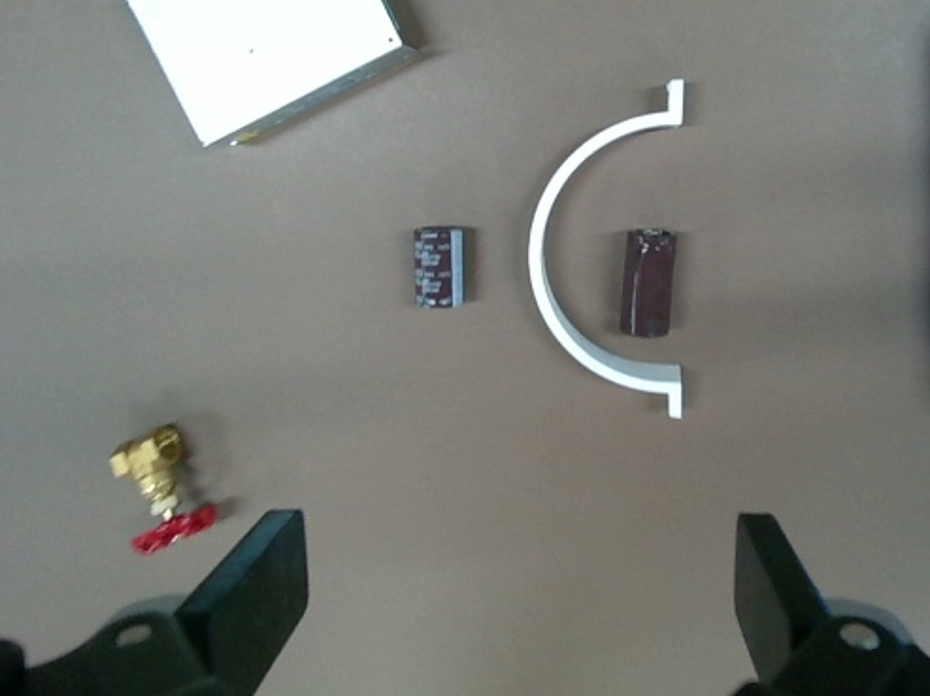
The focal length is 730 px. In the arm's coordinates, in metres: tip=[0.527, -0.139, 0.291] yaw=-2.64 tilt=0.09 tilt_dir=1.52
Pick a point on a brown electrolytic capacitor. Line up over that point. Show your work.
Brown electrolytic capacitor: at (649, 248)
Where the gripper would land: (573, 296)
Error right in the image ≈ 0.046 m
Error up in the image ≈ 0.034 m
Image right, in the arm's axes = (cos(yaw), sin(yaw)) = (cos(-2.64), sin(-2.64)) = (-0.877, -0.481)
Image up, in the arm's axes = (-sin(yaw), cos(yaw)) = (0.481, -0.877)
Move = error right × image right + error up × image up = 0.046 × (-0.877, -0.481) + 0.034 × (0.481, -0.877) = (-0.024, -0.052) m
Target = tip + move = (0.527, -0.139) + (-0.024, -0.052) = (0.503, -0.191) m
Length of the move = √((-0.024)² + (-0.052)²) = 0.057 m
Lined up already (within 0.02 m)? 0.057 ≥ 0.02, so no
